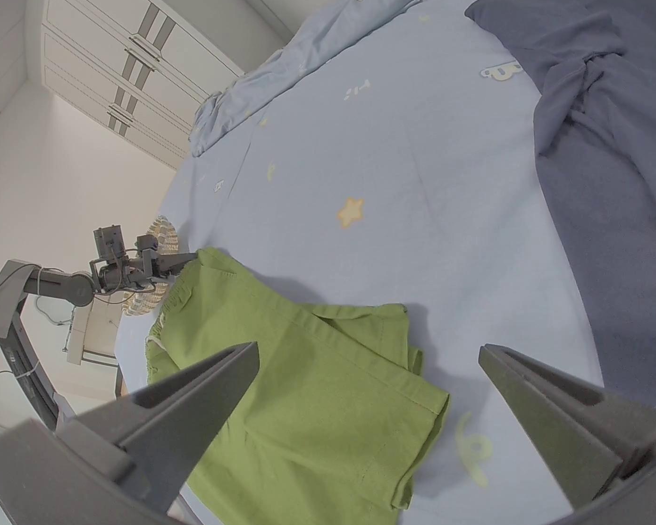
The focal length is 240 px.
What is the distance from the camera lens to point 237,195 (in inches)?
18.27

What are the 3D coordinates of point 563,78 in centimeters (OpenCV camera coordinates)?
(19.4, -15.0, 10.9)

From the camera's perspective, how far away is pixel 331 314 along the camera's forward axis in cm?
20.4

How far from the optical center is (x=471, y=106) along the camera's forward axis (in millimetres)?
189

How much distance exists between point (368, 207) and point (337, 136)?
0.148m

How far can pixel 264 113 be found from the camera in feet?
1.898

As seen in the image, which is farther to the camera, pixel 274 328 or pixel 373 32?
pixel 373 32

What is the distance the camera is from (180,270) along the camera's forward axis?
43.5 cm

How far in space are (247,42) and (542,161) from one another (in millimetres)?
1577

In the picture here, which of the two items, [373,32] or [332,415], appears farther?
[373,32]

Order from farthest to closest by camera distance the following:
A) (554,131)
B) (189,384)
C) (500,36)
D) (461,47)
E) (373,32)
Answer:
(373,32) → (461,47) → (500,36) → (554,131) → (189,384)

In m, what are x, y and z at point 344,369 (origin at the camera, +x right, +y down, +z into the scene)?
(0.011, 0.081, 0.179)

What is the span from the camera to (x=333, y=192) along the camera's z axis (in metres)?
0.278

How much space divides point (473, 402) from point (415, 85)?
34.0 centimetres

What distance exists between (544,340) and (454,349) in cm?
5.8

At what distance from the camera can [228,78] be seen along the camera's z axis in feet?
3.585

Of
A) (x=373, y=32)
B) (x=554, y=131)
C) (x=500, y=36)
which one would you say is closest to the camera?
(x=554, y=131)

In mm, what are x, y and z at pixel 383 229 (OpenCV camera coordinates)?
(50, -30, 215)

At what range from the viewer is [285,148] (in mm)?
406

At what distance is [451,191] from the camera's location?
0.182 meters

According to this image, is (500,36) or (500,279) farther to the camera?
(500,36)

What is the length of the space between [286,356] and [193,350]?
6.60 inches

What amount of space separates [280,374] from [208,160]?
0.806 m
